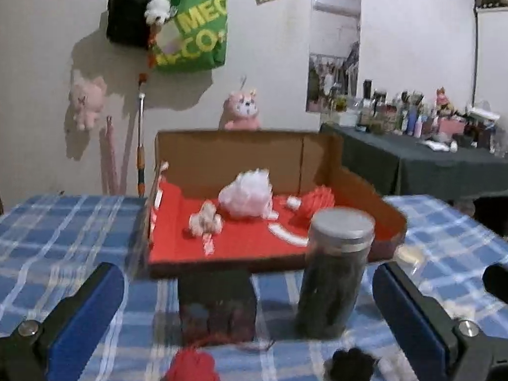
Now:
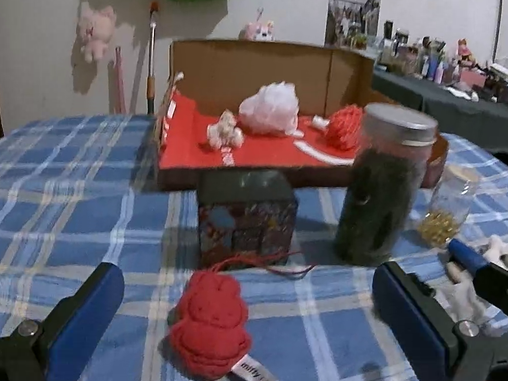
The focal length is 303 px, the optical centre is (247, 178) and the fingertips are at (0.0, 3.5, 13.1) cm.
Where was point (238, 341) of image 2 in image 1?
out of view
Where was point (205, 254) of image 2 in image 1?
[187, 335]
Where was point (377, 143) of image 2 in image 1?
[323, 246]
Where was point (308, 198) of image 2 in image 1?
[276, 282]
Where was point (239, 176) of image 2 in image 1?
[211, 277]
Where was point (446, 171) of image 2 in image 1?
[395, 255]
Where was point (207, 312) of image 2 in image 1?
[188, 380]
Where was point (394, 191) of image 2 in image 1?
[338, 285]
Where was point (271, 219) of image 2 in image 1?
[237, 311]
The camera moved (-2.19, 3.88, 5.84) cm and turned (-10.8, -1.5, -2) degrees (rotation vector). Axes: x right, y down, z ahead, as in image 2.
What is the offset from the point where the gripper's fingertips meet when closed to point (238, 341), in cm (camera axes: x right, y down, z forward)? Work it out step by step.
Same point in image 1: out of view, so can't triangulate
Depth: about 15.0 cm
Right of the camera: about -0.5 cm
Down from the camera: about 9.0 cm
From the fingertips = (right, down, depth) - fingertips = (-0.5, 9.0, 15.0) - (0.0, 3.5, 13.1) = (-0.5, 5.5, 1.9) cm
Between the fingers? no
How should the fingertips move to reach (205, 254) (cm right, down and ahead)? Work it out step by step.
Same point in image 1: (187, 335)
Lens distortion: too large to triangulate
Depth: about 21.2 cm
Right of the camera: about -3.0 cm
Down from the camera: about 5.5 cm
From the fingertips = (right, down, depth) - fingertips = (-3.0, 5.5, 21.2) - (0.0, 3.5, 13.1) = (-3.0, 2.0, 8.1) cm
Between the fingers? no
